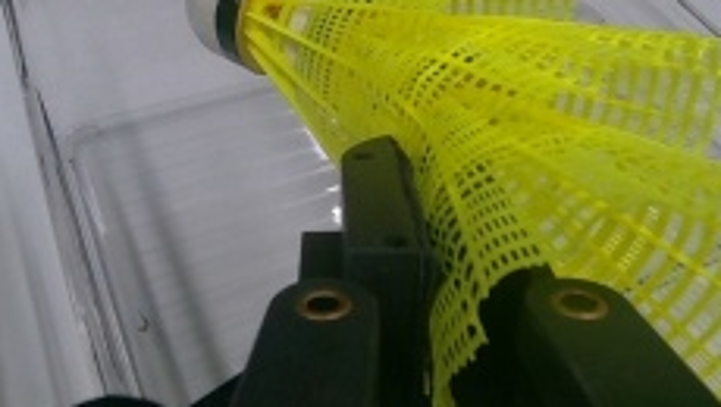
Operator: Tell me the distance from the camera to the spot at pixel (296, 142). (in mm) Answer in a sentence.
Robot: That's 259 millimeters.
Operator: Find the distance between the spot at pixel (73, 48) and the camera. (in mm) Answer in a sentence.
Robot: The depth is 270 millimeters.
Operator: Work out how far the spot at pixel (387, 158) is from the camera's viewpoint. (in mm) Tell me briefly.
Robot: Looks like 102 millimeters.
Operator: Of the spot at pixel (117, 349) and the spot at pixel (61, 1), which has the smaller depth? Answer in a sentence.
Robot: The spot at pixel (117, 349) sits closer.
